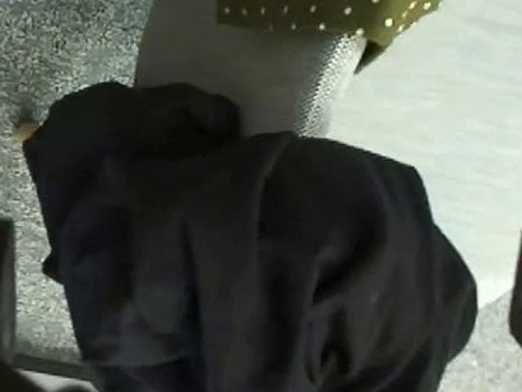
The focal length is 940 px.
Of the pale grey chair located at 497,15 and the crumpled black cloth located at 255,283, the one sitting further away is the pale grey chair.
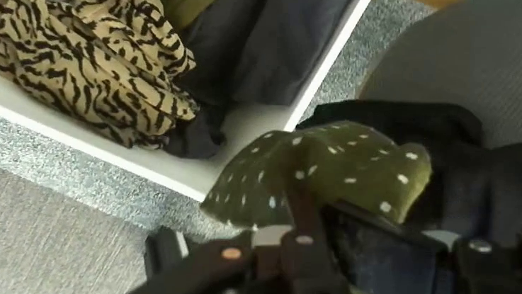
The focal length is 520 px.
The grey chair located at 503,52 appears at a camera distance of sixty centimetres.
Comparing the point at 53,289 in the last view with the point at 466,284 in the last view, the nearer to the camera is the point at 466,284 in the last view.
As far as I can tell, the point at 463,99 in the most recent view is sixty centimetres from the camera.
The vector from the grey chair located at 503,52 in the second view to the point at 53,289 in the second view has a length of one hundred fifteen centimetres.
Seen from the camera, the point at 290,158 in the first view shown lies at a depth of forty-nine centimetres.
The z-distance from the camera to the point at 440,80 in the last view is sixty-six centimetres.
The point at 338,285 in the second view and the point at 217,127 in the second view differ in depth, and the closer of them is the point at 338,285 in the second view.
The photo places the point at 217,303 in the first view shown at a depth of forty-six centimetres.
